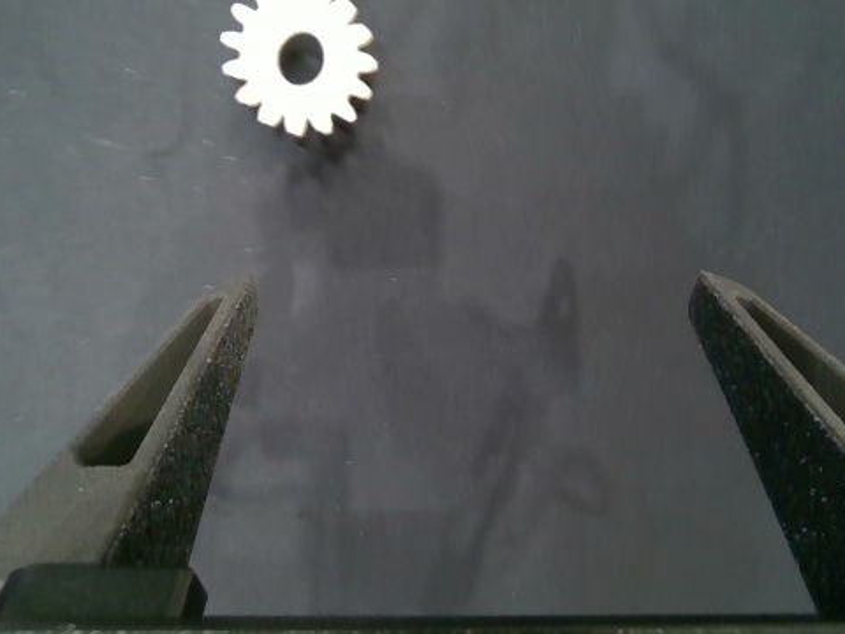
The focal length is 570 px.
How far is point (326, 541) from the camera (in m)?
0.226
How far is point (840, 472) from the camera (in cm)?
7.8
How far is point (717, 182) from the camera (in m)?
0.208
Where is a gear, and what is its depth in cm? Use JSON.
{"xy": [286, 32], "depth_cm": 16.4}
